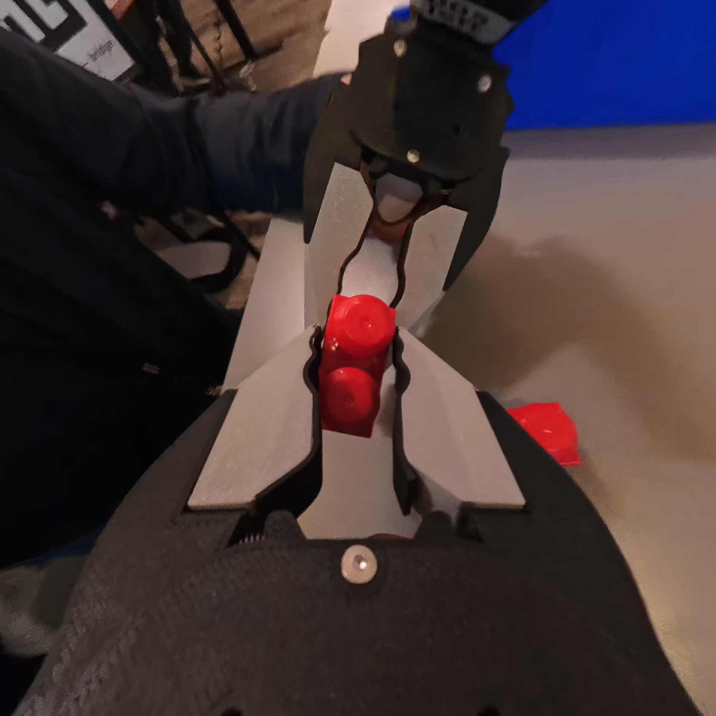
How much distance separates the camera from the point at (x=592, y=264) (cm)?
21.1 centimetres.

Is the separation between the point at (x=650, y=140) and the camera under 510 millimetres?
Yes.

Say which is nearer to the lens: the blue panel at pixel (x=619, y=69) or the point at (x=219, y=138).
The blue panel at pixel (x=619, y=69).

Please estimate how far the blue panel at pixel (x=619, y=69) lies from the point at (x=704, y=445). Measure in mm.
249 millimetres.

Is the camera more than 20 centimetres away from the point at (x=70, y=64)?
Yes.

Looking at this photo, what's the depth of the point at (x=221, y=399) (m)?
0.090 metres.

